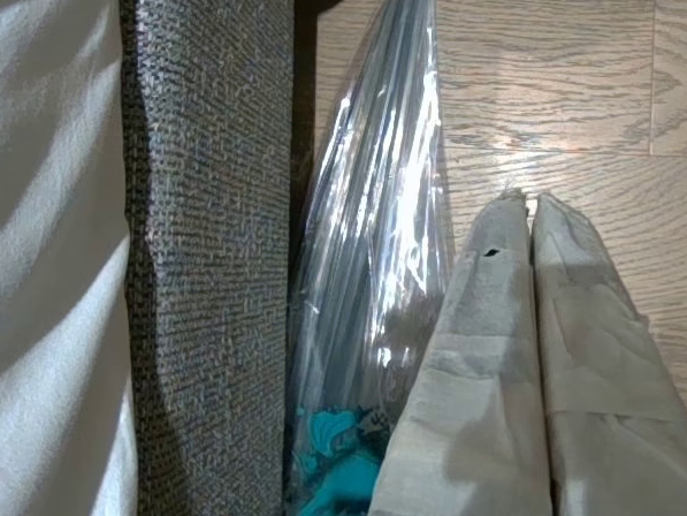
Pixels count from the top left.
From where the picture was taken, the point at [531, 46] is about 57.3 cm away.
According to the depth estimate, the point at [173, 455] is 31.4 cm from the camera.
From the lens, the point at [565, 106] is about 56.9 cm away.
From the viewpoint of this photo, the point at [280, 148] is 45.5 cm away.
